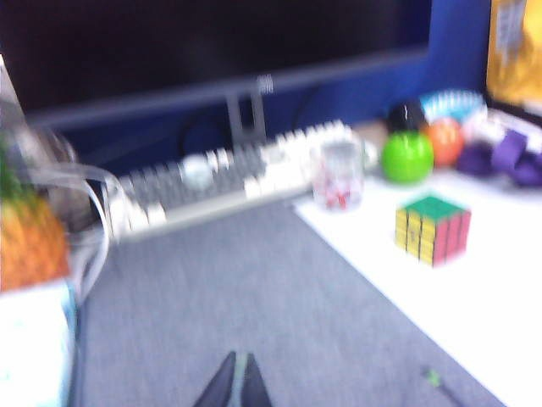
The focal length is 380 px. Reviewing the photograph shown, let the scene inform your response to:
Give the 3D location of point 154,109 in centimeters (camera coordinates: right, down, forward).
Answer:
(-16.3, -12.5, 50.8)

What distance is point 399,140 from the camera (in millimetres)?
601

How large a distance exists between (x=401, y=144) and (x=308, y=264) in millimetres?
281

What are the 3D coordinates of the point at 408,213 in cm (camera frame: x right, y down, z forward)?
(14.6, 1.0, 43.2)

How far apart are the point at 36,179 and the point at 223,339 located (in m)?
0.34

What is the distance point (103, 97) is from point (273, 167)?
0.864ft

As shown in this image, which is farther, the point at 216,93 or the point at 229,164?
the point at 229,164

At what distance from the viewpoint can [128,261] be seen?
0.46 meters

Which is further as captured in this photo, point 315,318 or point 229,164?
point 229,164

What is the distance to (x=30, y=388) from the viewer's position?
11.18 inches

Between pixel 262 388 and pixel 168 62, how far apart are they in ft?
1.59

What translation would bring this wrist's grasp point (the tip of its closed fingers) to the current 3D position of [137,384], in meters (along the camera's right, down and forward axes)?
(-0.101, 0.103, 0.208)

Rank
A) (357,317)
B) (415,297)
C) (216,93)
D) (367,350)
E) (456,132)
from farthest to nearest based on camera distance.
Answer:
(456,132)
(216,93)
(415,297)
(357,317)
(367,350)

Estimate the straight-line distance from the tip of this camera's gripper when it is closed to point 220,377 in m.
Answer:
0.01

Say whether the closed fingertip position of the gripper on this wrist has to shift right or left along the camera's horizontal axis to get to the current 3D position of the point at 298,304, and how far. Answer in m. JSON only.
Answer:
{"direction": "right", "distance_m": 0.029}

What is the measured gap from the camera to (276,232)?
486 millimetres

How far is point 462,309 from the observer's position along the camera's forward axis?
0.37 metres

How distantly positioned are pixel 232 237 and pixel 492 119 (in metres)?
0.44

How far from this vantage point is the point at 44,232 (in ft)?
1.40

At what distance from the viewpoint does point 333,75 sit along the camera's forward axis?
59.8 centimetres

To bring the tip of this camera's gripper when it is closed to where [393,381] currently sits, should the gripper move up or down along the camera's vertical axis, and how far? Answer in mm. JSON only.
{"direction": "down", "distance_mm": 90}

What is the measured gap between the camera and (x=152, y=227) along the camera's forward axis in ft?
1.71

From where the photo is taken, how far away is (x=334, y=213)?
0.56m

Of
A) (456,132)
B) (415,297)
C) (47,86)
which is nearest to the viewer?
(415,297)

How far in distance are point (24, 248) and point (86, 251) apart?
86 millimetres

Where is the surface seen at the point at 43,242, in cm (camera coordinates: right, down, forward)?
(-25.8, 4.2, 42.5)

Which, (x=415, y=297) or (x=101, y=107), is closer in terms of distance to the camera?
(x=415, y=297)
